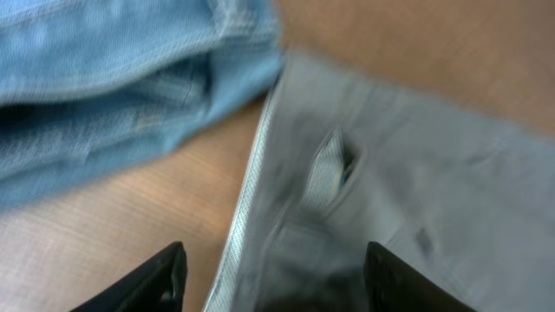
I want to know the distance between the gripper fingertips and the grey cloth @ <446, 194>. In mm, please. 184mm.
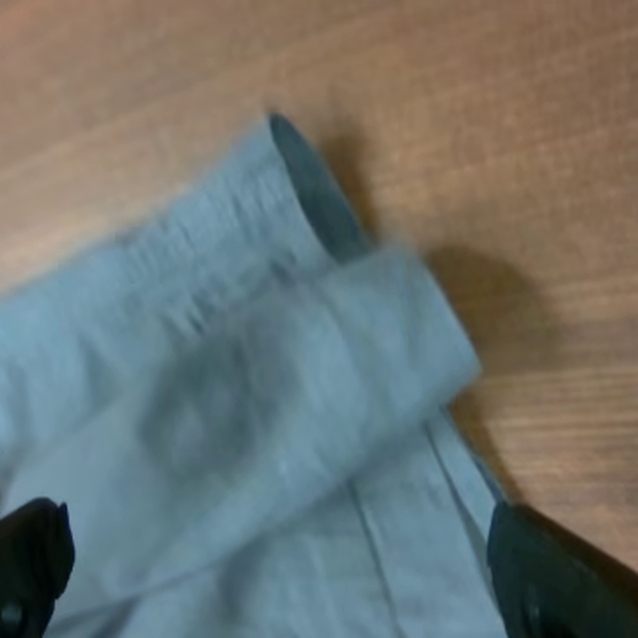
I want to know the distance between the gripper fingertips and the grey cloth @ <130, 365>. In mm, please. 149mm.
